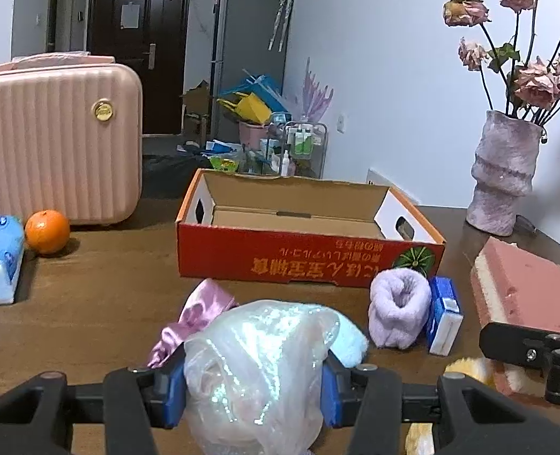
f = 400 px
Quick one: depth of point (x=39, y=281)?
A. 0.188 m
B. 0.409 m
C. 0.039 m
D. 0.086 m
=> B. 0.409 m
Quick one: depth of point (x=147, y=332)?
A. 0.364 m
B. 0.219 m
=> A. 0.364 m
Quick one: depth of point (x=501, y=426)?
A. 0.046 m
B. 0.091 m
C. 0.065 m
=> C. 0.065 m
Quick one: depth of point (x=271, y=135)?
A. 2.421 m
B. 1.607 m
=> A. 2.421 m
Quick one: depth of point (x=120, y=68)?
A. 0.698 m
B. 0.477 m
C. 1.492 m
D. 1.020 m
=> B. 0.477 m
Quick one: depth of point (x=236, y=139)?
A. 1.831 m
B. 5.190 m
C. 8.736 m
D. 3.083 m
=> D. 3.083 m
